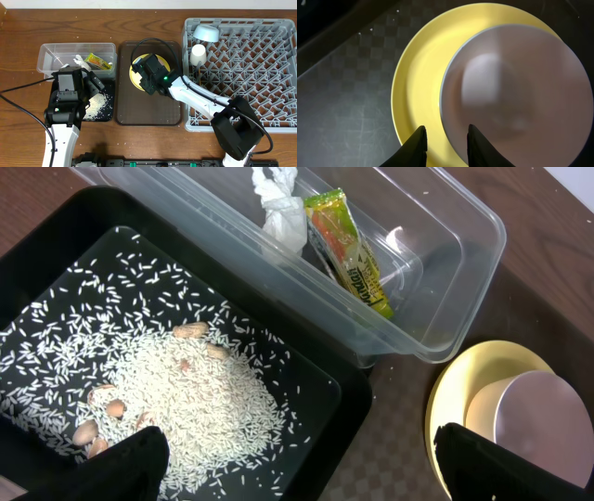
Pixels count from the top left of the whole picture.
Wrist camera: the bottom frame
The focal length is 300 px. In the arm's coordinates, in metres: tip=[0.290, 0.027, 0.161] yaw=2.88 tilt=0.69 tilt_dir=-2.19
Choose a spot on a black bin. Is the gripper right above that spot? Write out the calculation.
Black bin: pixel (55, 251)
Going straight down, the gripper lands at: (240, 409)
Gap right in the image: about -0.141 m
Gap up in the image: about 0.113 m
Image right, in the arm's axes = (cos(yaw), sin(yaw)) = (cos(2.88), sin(2.88)) = (-0.966, 0.259)
Image up, in the arm's axes = (-sin(yaw), cos(yaw)) = (-0.259, -0.966)
Move = gap right * image right + gap up * image up = -0.141 * (-0.966, 0.259) + 0.113 * (-0.259, -0.966) = (0.107, -0.146) m
Target = tip + move = (0.290, 0.027) + (0.107, -0.146) = (0.397, -0.119) m
Length of the move = sqrt(0.107^2 + (-0.146)^2) = 0.181 m
Lined up (within 0.02 m)? 0.181 >= 0.02, so no
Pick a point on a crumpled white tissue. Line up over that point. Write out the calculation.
Crumpled white tissue: pixel (277, 208)
Going straight down, the gripper lands at: (240, 409)
Gap right in the image: about 0.020 m
Gap up in the image: about 0.166 m
Image right, in the arm's axes = (cos(yaw), sin(yaw)) = (cos(2.88), sin(2.88)) = (-0.966, 0.259)
Image up, in the arm's axes = (-sin(yaw), cos(yaw)) = (-0.259, -0.966)
Move = gap right * image right + gap up * image up = 0.020 * (-0.966, 0.259) + 0.166 * (-0.259, -0.966) = (-0.062, -0.155) m
Target = tip + move = (0.290, 0.027) + (-0.062, -0.155) = (0.228, -0.128) m
Length of the move = sqrt((-0.062)^2 + (-0.155)^2) = 0.167 m
Already lined up (within 0.02 m)? 0.167 >= 0.02, so no
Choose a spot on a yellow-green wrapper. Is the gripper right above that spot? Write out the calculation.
Yellow-green wrapper: pixel (348, 251)
Going straight down, the gripper lands at: (240, 409)
Gap right in the image: about 0.089 m
Gap up in the image: about 0.143 m
Image right, in the arm's axes = (cos(yaw), sin(yaw)) = (cos(2.88), sin(2.88)) = (-0.966, 0.259)
Image up, in the arm's axes = (-sin(yaw), cos(yaw)) = (-0.259, -0.966)
Move = gap right * image right + gap up * image up = 0.089 * (-0.966, 0.259) + 0.143 * (-0.259, -0.966) = (-0.123, -0.115) m
Target = tip + move = (0.290, 0.027) + (-0.123, -0.115) = (0.167, -0.088) m
Length of the move = sqrt((-0.123)^2 + (-0.115)^2) = 0.168 m
Lined up (within 0.02 m)? 0.168 >= 0.02, so no
